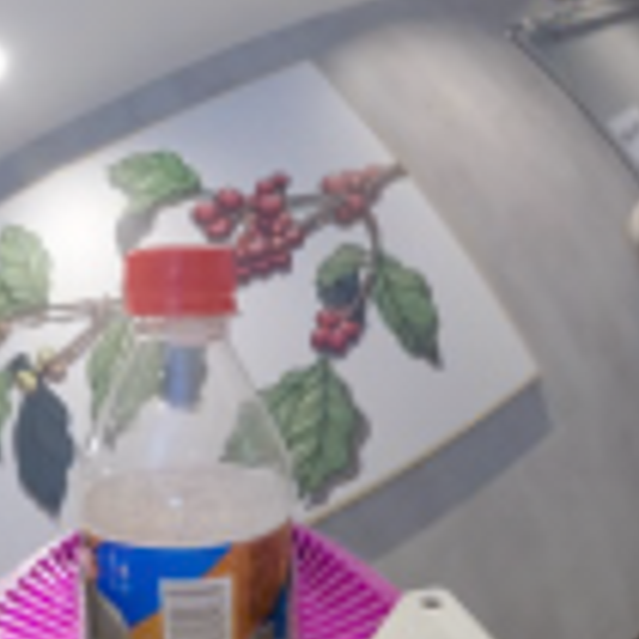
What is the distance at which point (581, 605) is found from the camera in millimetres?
1184

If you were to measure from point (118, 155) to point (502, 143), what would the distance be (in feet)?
4.051

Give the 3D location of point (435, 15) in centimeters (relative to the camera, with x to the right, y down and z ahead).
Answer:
(53.3, -118.3, 184.0)

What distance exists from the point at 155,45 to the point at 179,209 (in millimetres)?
617

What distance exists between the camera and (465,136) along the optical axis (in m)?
1.623

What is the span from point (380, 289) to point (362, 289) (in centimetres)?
4.9

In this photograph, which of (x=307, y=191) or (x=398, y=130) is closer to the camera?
(x=307, y=191)

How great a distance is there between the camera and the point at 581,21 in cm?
194.4

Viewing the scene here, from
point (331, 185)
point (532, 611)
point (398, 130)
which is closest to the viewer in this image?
point (532, 611)

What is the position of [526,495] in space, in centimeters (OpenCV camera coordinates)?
(56.9, 44.7, 127.1)

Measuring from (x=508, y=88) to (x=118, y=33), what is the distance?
1351mm

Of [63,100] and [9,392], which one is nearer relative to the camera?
[9,392]

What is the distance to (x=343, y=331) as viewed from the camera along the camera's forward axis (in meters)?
1.339

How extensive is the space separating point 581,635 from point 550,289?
100.5cm

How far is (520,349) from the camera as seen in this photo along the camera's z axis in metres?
1.359

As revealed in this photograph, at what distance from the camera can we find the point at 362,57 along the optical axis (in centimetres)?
171.3

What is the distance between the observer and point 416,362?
1.329 m

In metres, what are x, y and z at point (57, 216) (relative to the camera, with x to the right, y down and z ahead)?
(-0.751, -0.310, 1.401)

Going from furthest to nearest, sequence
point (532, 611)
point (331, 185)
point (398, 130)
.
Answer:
point (398, 130), point (331, 185), point (532, 611)

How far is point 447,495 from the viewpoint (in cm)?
126.1

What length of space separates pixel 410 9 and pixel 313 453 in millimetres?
1693

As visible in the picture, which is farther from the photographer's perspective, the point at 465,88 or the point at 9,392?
the point at 465,88

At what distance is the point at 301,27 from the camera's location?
69.08 inches
